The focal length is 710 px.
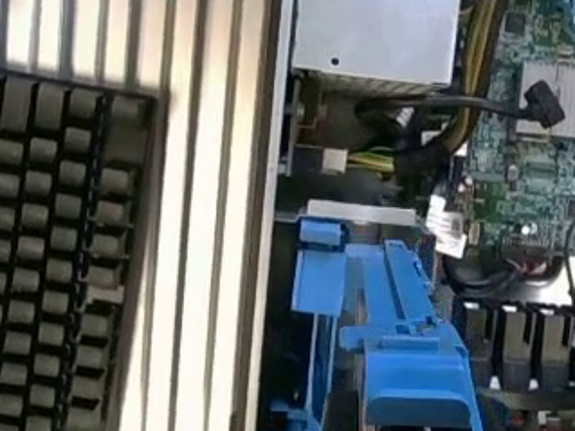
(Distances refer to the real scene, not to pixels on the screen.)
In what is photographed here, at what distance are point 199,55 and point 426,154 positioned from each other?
0.167 m

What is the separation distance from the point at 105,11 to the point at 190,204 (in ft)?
0.422

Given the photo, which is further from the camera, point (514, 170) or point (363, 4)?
point (514, 170)

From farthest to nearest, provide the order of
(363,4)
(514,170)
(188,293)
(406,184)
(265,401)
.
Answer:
(188,293) > (514,170) > (406,184) > (265,401) > (363,4)

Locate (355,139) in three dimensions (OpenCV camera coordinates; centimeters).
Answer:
(4.1, -4.5, 42.1)

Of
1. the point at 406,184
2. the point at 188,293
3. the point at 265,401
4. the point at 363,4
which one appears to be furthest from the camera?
the point at 188,293

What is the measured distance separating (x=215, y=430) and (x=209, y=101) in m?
0.211

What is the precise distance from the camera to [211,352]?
46.2 centimetres

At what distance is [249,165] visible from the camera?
1.467 ft

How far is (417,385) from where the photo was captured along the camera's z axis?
0.116 m

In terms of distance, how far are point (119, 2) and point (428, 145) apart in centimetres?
21.6

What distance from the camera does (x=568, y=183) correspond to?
42.4 centimetres

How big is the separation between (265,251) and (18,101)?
0.711 ft

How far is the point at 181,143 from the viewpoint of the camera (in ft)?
1.476

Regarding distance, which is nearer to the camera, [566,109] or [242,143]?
[566,109]

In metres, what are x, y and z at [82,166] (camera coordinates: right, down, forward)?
(-0.117, -0.028, 0.419)

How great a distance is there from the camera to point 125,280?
443 millimetres

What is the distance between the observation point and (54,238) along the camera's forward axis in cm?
42.4

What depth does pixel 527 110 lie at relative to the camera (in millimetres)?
348

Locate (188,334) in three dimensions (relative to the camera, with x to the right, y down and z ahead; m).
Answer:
(-0.063, 0.076, 0.462)

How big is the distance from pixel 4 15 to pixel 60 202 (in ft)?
0.413

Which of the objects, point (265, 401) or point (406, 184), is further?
point (406, 184)

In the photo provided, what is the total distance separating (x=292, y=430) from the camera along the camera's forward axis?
1.115 ft
